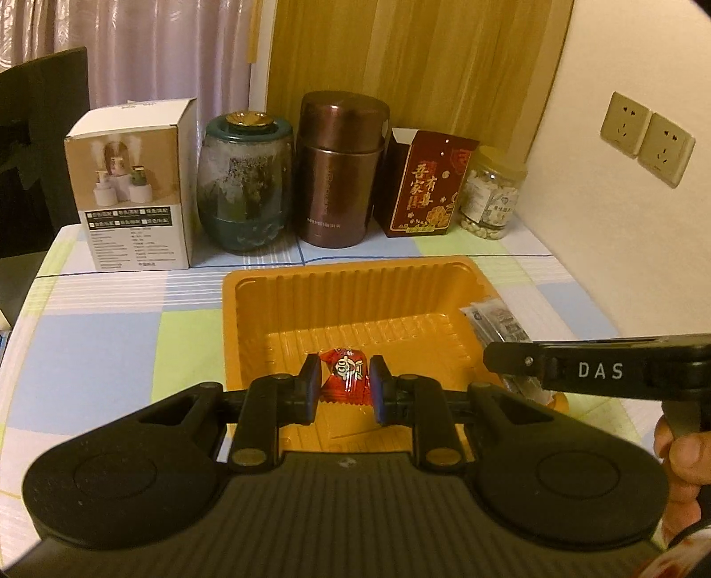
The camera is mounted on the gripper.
The depth of point (104, 469) is 4.5 cm.
The photo places point (311, 24) at a depth of 32.4 cm.
Point (561, 62) and point (390, 563) are 71.1 cm apart.
Checking point (561, 62) against point (265, 123), the one with less depth is point (265, 123).
The front-to-back separation from point (390, 563) back to point (365, 32) is 31.3 cm.
Point (311, 24) and point (104, 469) sit about 45.5 cm from each other.
